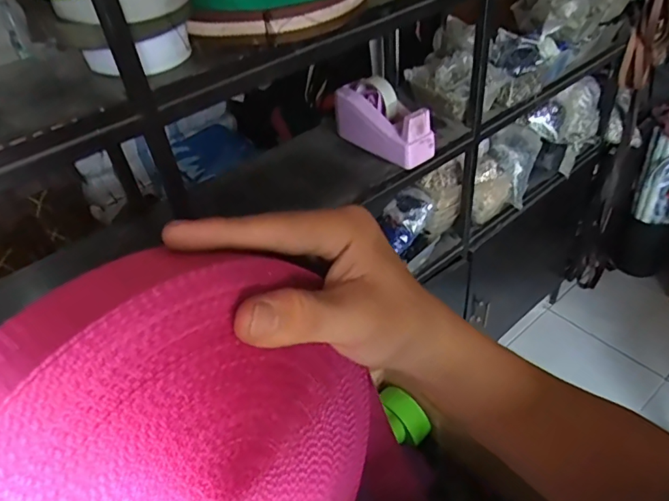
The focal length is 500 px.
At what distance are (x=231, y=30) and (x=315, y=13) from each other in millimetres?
97

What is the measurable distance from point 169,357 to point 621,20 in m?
1.31

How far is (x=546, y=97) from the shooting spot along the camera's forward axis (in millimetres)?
1096

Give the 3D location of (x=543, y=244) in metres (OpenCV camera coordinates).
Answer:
(0.705, -0.022, 1.690)

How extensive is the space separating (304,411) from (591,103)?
4.441 ft

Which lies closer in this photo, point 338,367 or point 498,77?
point 338,367

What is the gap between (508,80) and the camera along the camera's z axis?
948 mm

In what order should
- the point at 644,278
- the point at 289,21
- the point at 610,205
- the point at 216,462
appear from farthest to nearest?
the point at 644,278 > the point at 610,205 > the point at 289,21 > the point at 216,462

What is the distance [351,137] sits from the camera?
3.036ft

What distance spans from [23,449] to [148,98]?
0.44m

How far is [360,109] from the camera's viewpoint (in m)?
0.87

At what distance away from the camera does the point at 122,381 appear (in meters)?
0.16

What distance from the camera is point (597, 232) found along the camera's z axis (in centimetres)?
160.1

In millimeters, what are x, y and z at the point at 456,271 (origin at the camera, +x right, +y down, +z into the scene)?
(272, 47, 1121)

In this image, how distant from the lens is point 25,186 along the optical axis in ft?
6.39

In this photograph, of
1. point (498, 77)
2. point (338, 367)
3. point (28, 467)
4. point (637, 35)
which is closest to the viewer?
point (28, 467)

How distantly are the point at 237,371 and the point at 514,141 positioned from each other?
1.11 metres

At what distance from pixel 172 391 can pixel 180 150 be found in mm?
2482

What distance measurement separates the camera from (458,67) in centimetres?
98.3

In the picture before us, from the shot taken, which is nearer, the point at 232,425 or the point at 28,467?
the point at 28,467

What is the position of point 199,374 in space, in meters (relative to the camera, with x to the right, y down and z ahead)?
(-0.047, 0.043, 0.175)

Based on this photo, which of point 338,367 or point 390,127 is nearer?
point 338,367

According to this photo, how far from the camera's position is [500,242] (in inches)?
69.73
